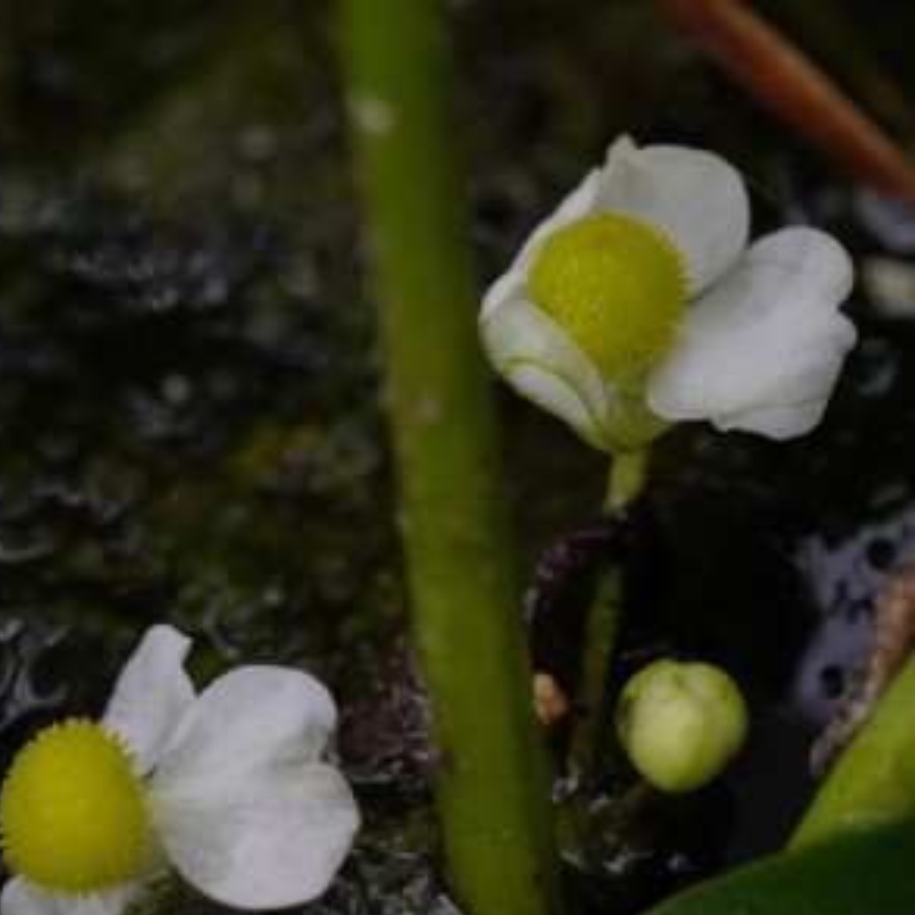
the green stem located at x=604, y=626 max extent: 2.6 cm
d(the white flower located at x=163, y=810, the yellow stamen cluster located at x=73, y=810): 0.7 cm
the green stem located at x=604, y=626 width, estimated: 0.3 cm
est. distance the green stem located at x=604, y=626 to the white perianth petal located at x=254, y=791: 4.2 cm
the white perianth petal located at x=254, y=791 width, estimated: 1.8 cm
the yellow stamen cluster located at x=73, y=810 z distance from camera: 25.0 cm
